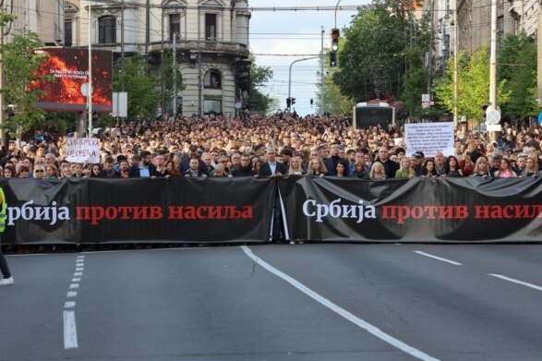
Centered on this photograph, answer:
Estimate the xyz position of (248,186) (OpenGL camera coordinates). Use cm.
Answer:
(-42, -12, -2398)

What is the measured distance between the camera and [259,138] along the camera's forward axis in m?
46.7

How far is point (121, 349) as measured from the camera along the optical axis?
10720 millimetres

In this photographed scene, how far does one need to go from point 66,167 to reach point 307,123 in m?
52.3

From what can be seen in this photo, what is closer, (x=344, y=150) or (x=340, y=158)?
(x=340, y=158)

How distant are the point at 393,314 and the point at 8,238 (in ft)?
39.6

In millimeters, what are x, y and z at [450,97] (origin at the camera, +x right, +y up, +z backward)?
(9834, 4562, -68872)

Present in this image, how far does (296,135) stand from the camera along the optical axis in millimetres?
48217

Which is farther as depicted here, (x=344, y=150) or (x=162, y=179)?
(x=344, y=150)

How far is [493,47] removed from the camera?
135 ft

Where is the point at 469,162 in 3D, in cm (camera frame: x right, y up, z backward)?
(411, 36, -2595)

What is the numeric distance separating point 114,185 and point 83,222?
36.6 inches

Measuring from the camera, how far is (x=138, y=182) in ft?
78.2

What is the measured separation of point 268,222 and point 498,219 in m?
4.37

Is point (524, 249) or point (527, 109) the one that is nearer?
point (524, 249)

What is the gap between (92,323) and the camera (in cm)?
1248

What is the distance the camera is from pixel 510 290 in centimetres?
1528

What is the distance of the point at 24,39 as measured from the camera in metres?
47.6

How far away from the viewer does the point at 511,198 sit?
2386 cm

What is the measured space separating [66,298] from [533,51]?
1796 inches

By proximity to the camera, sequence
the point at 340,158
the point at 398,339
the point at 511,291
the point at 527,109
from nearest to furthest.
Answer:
the point at 398,339 → the point at 511,291 → the point at 340,158 → the point at 527,109

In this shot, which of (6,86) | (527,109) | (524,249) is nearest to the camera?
(524,249)

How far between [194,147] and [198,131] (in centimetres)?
3083
